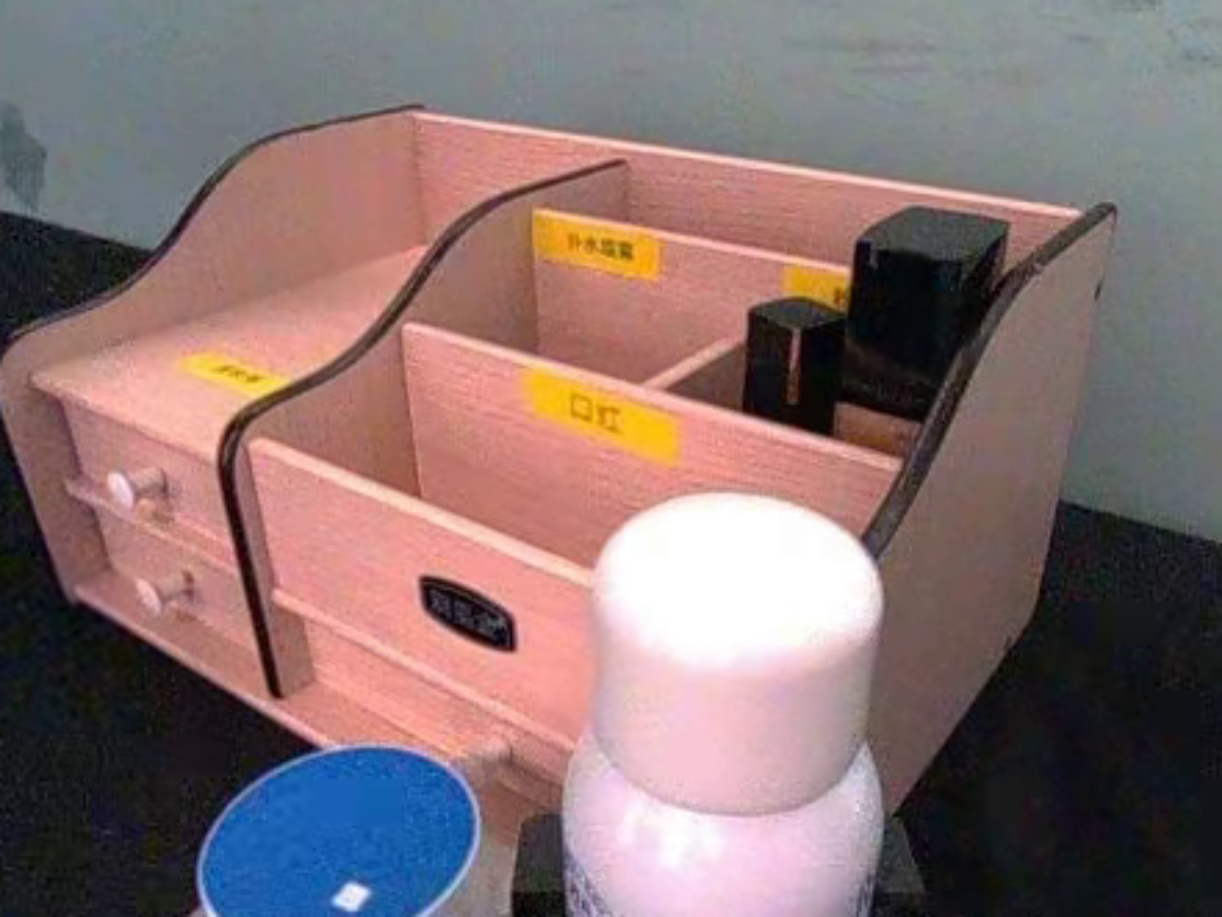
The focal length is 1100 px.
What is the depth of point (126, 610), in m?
0.37
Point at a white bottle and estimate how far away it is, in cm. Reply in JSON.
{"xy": [719, 796], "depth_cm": 11.9}
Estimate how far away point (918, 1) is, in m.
0.40
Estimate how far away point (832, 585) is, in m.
0.12
